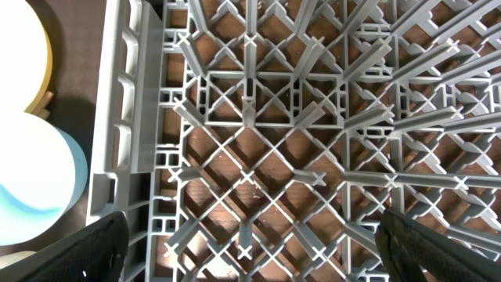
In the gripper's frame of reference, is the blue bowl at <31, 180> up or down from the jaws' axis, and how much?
Move 82 millimetres down.
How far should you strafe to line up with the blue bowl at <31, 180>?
Just about 236 millimetres left.
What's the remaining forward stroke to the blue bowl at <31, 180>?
The blue bowl at <31, 180> is 156 millimetres ahead.
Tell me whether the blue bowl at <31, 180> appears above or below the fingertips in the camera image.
In the camera image, the blue bowl at <31, 180> is above the fingertips.
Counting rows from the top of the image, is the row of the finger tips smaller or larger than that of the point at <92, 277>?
The row number is smaller for the finger tips.
